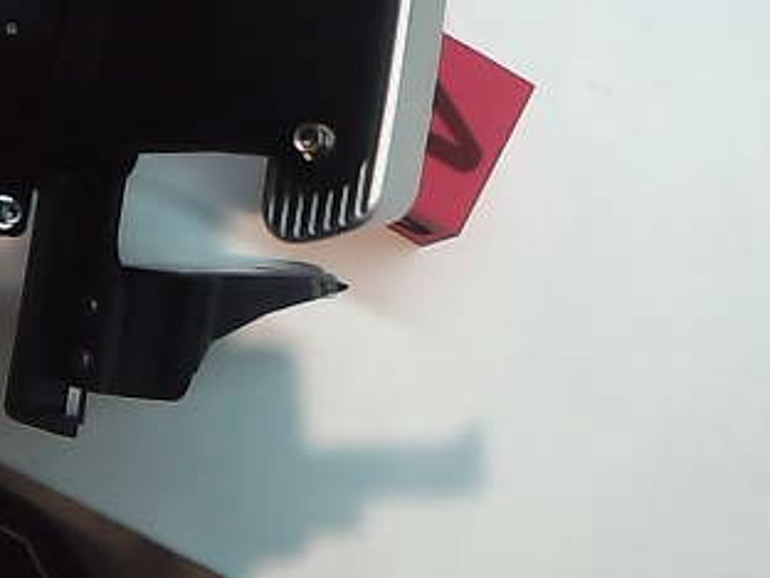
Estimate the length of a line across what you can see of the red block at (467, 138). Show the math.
True size ~ 5.4 cm
Endpoints: (438, 241), (490, 58)
Apparent size = sqrt((490 - 438)**2 + (241 - 58)**2) = 190 px
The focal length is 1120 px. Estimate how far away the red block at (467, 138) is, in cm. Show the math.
Depth = focal length * true size / apparent size = 1120 * 5.4 / 190 = 31.8 cm
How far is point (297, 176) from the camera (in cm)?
19.7
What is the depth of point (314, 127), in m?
0.194
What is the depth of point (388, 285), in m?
0.365
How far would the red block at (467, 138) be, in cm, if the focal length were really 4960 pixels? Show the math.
Depth = focal length * true size / apparent size = 4960 * 5.4 / 190 = 141.0 cm
